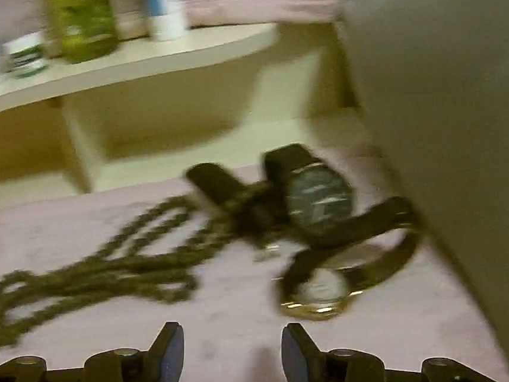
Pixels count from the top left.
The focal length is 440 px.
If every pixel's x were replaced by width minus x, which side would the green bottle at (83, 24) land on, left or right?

right

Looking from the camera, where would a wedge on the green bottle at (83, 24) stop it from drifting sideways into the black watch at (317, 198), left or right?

right

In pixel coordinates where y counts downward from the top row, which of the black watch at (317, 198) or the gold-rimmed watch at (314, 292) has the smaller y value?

the black watch

